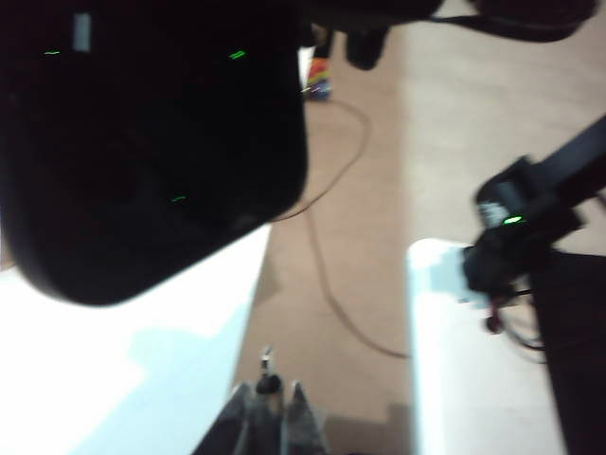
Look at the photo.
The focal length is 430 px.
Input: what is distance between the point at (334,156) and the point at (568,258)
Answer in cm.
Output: I get 135.1 cm.
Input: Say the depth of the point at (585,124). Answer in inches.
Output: Depth: 92.8 in.
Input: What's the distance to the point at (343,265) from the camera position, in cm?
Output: 145.4 cm, roughly.
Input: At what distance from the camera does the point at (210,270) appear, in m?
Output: Close to 0.441 m.
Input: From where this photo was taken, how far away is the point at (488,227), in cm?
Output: Maybe 42.7 cm.
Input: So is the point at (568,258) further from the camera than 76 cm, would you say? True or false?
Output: False.
